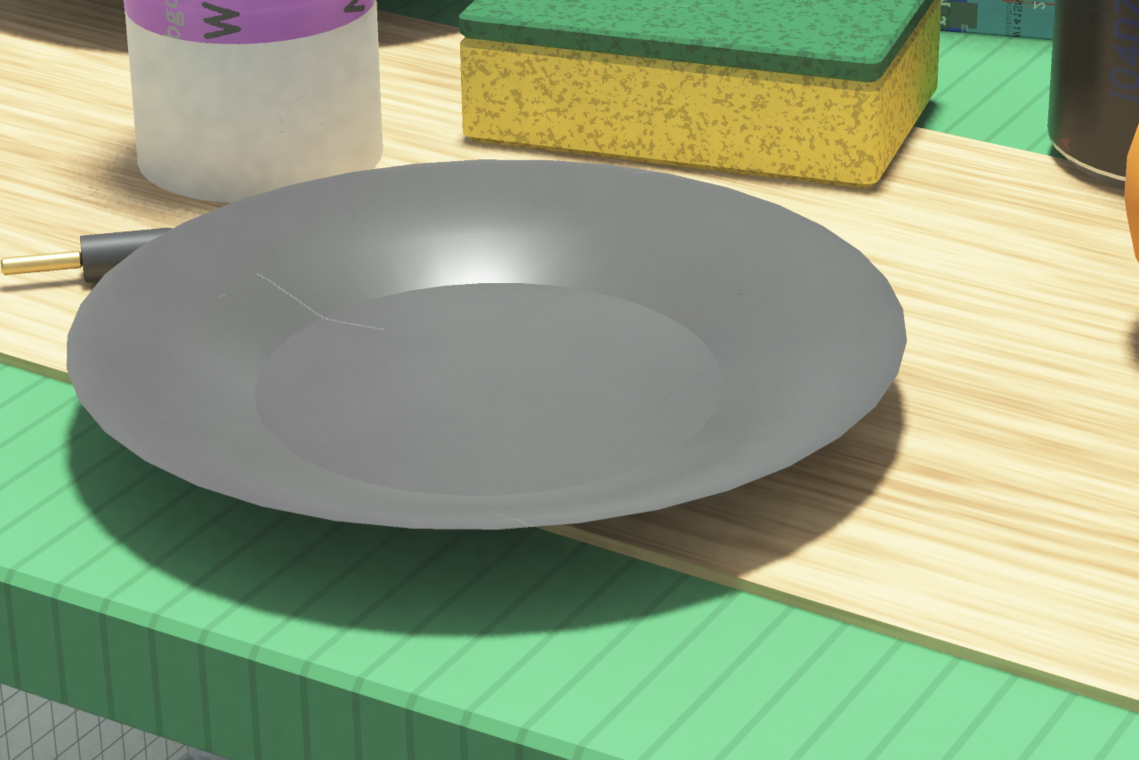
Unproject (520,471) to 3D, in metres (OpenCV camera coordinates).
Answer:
(-0.010, 0.018, 0.606)

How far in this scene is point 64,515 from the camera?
606 millimetres

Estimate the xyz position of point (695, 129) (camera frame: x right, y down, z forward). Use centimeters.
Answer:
(3.0, -6.0, 74.2)

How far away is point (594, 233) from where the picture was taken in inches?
27.15

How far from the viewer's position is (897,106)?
74.5 cm

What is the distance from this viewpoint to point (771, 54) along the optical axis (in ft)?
2.387

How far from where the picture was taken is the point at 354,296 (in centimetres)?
67.6

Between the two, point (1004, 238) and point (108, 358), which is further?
point (1004, 238)

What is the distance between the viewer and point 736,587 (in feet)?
1.896

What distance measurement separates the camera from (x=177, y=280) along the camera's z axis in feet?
2.172

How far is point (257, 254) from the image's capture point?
0.677m

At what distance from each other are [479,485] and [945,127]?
0.735 feet

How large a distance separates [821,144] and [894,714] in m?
0.225

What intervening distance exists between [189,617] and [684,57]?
225 millimetres

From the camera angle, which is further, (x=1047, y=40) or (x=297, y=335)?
(x=1047, y=40)

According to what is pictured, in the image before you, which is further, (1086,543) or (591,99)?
(591,99)

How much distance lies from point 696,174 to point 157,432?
19.3 cm
